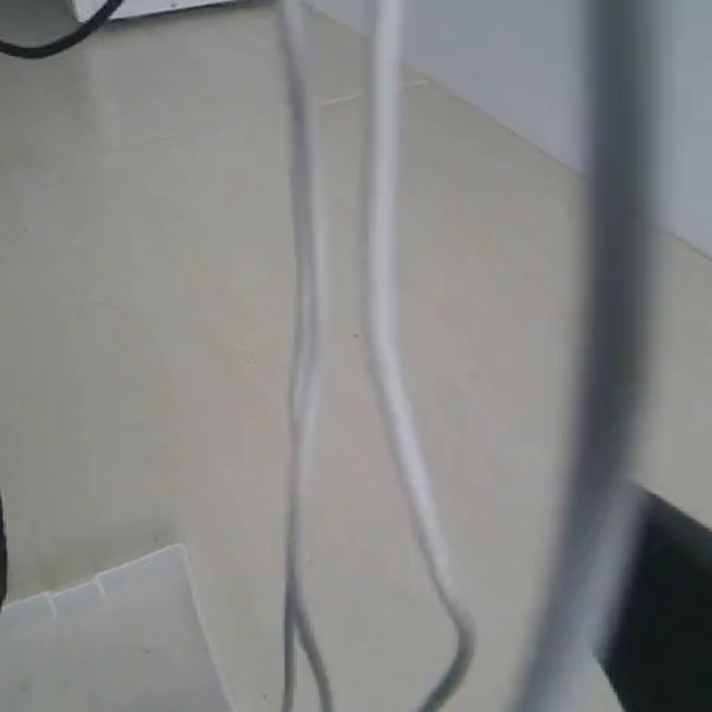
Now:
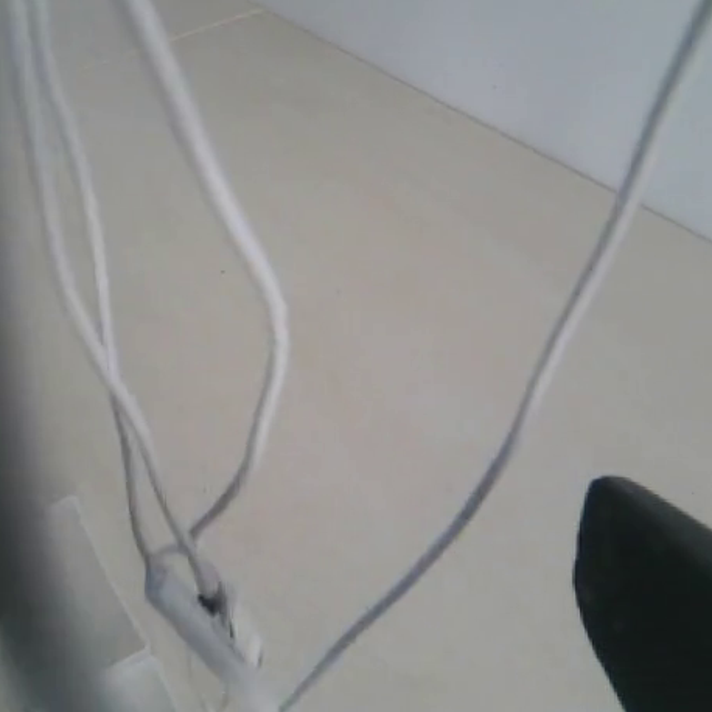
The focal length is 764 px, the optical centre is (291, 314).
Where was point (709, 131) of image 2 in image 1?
out of view
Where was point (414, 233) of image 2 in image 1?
[560, 325]
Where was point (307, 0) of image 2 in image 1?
[472, 73]
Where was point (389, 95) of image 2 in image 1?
[547, 176]
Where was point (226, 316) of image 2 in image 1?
[353, 383]
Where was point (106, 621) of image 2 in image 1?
[196, 684]
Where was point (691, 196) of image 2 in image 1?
out of view
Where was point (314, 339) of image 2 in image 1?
[442, 422]
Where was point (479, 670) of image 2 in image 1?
out of view
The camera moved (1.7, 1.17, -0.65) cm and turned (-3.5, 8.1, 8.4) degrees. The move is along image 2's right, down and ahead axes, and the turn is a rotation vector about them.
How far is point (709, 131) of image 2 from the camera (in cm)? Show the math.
In image 1: out of view, so can't triangulate
Depth: about 49.1 cm
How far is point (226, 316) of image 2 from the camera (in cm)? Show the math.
In image 1: (353, 383)
Lens distortion: small
Corrected for the turn = (353, 383) rotated by (3.5, -8.1, -8.4) degrees = (251, 334)
Disparity in x = 251 - 226 = 25 px
Pixels from centre = 251 - 291 = -40 px
Depth = (focal length * move right - pixels from centre * move ahead) / disparity = (764 * 1.7 - (-40) * (-0.65)) / 25 = (1298.8 - 26) / 25 = 1272.8 / 25 = 50.9 cm
